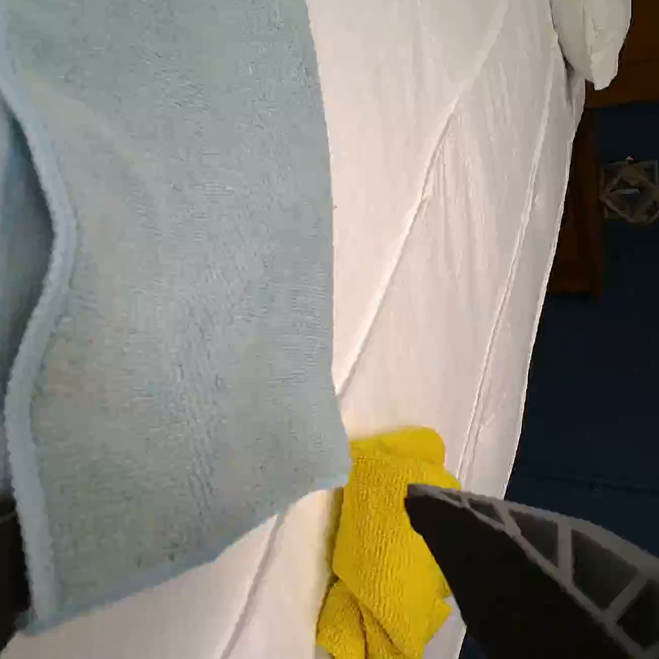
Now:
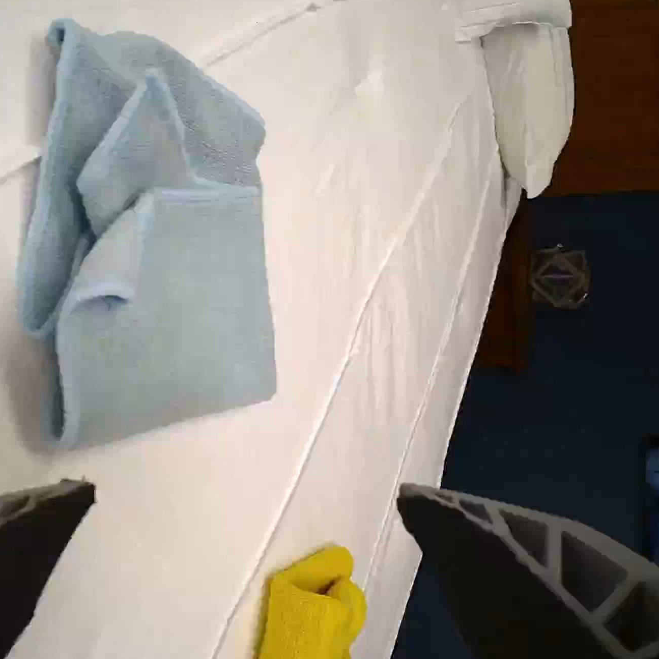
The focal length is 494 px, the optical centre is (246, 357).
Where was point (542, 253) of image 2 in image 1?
[610, 167]
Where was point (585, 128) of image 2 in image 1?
[642, 27]
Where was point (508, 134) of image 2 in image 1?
[565, 21]
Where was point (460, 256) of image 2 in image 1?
[532, 137]
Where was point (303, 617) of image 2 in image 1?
[391, 487]
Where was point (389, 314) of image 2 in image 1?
[463, 170]
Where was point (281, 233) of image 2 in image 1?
[327, 14]
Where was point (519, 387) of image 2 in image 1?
[596, 312]
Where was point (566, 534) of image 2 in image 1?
on the gripper
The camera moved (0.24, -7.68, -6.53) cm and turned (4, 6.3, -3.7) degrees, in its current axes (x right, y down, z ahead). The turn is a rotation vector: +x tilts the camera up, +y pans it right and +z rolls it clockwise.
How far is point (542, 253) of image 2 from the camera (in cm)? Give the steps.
Same point in image 1: (610, 167)
Lens distortion: too large to triangulate
Depth ≈ 177.4 cm
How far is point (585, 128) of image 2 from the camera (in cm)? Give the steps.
Same point in image 1: (642, 27)
Lens distortion: too large to triangulate
Depth ≈ 150.7 cm
